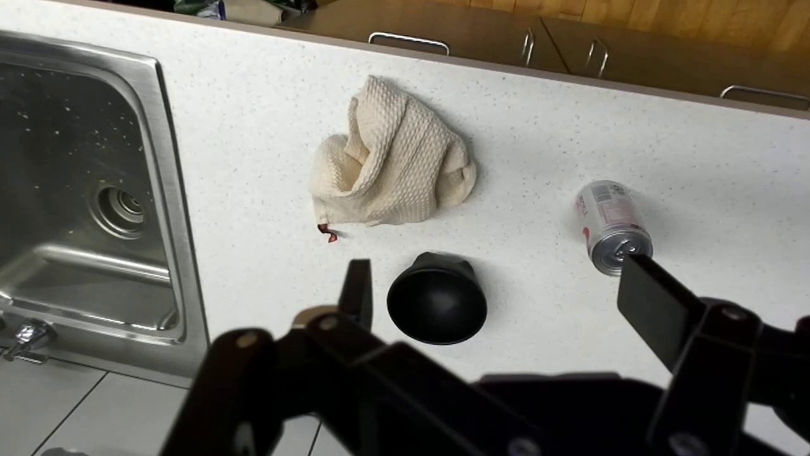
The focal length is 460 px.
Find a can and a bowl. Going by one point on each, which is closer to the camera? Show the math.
Can: at (609, 219), depth: about 44.2 cm
Bowl: at (437, 306), depth: about 59.4 cm
Comparison: 44.2 < 59.4
Closer: can
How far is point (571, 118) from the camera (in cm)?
47.5
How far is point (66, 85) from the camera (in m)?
0.59
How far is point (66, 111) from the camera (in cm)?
61.1
